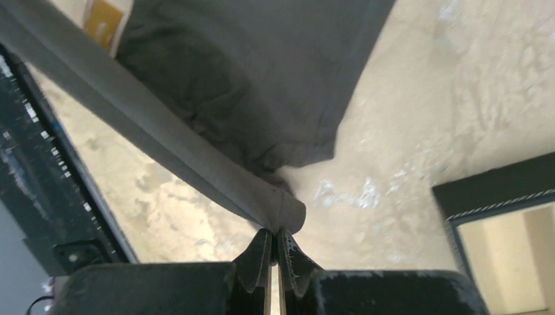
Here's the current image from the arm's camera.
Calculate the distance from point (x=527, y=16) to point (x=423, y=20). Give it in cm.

6 cm

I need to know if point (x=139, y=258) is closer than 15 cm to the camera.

no

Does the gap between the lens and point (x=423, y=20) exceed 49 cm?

no

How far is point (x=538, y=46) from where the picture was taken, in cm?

20 cm

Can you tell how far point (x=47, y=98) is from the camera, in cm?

29 cm

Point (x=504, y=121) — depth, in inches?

9 in

